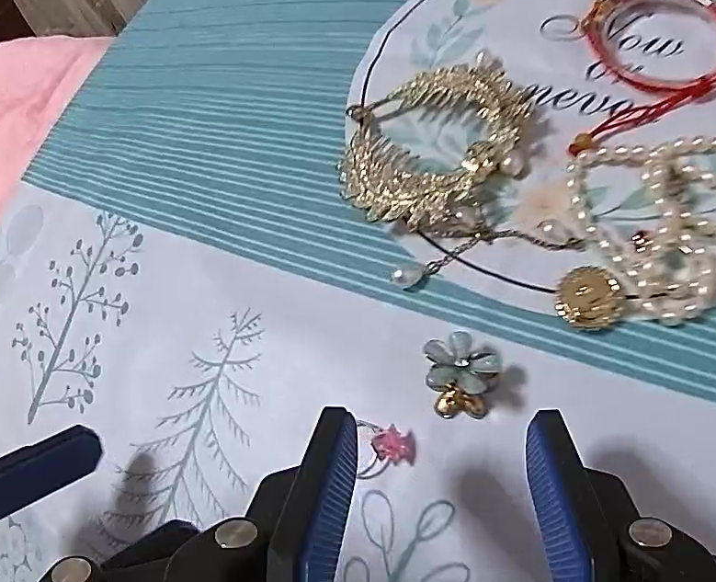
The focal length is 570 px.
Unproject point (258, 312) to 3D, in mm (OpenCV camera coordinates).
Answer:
(-35, 7, 198)

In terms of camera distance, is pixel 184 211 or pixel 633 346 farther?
pixel 184 211

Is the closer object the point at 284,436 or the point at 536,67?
the point at 284,436

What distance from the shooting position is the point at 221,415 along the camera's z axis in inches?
7.37

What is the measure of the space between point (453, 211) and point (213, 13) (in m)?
0.236

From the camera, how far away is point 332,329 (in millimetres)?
184

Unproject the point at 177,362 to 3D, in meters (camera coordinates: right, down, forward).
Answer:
(-0.069, 0.027, 0.204)

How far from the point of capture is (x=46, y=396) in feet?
0.753

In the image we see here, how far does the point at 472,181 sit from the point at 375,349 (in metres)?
0.062

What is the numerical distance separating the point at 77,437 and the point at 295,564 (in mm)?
133

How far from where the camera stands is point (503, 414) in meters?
0.151

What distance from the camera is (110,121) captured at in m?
0.306

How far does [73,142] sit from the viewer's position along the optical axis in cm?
31.6

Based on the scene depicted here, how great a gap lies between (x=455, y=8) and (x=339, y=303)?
0.148 m

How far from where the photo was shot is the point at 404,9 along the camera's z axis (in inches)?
9.58

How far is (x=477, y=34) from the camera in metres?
0.218

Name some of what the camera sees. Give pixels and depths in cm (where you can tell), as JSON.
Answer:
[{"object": "gold leaf necklace", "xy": [435, 155]}, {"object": "red cord bracelet", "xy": [660, 40]}, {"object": "pearl necklace", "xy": [692, 220]}, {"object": "flower brooch", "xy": [462, 376], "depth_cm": 15.9}, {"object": "pink stone", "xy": [384, 451], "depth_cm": 15.9}]

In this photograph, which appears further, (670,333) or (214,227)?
(214,227)
